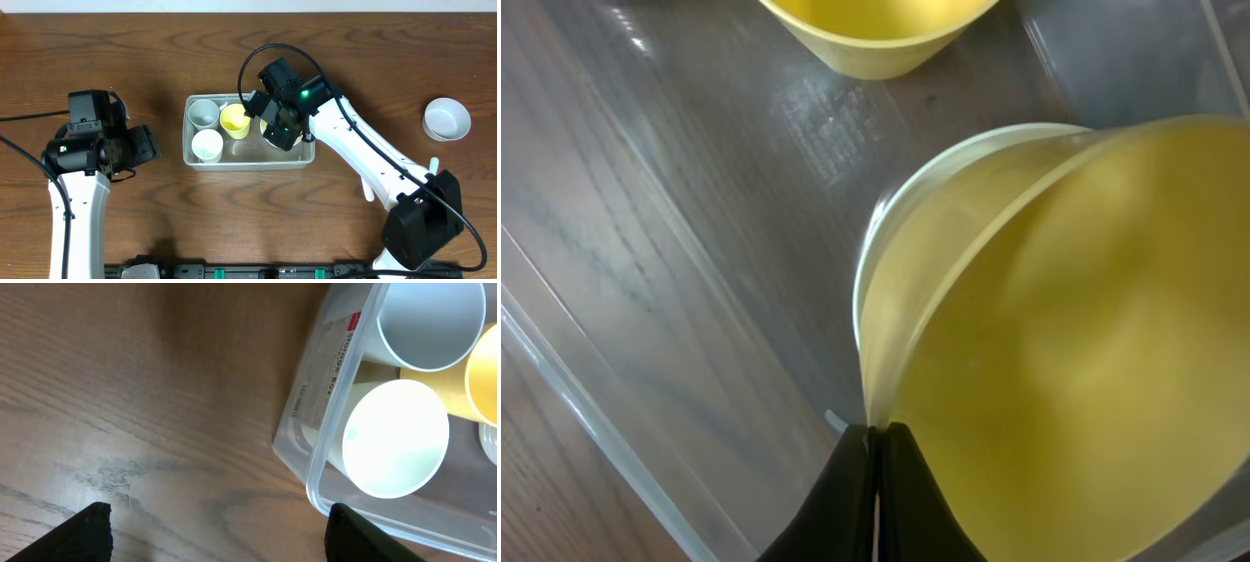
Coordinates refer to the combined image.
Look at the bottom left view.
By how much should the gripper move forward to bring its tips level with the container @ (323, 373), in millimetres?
148
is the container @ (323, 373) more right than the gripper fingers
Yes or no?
Yes
